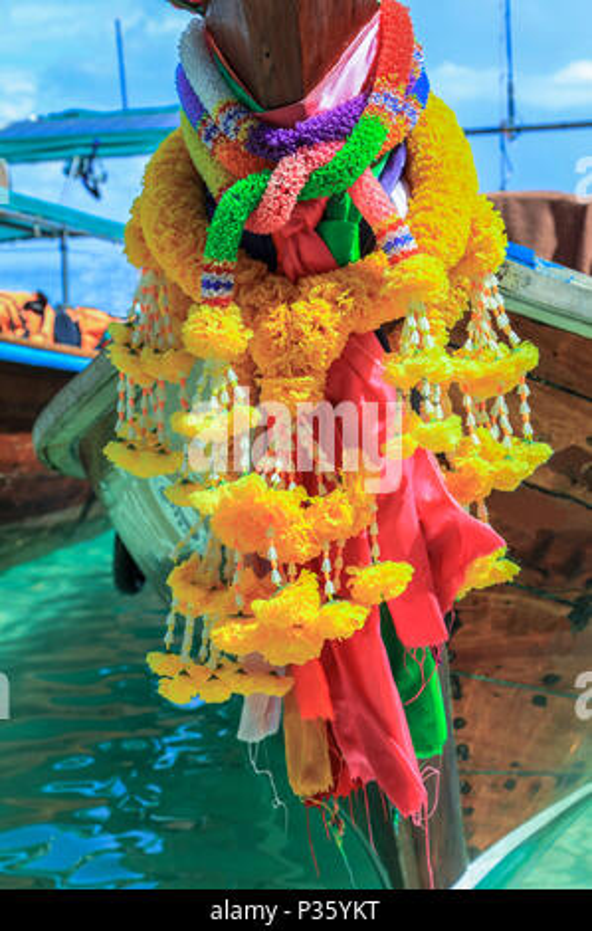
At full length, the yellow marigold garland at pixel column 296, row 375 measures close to 0.73 m.
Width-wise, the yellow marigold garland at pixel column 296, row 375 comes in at 0.49 m.
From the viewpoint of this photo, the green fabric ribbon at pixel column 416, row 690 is 1.85 m away.
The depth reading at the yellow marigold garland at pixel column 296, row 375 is 1.67 m.
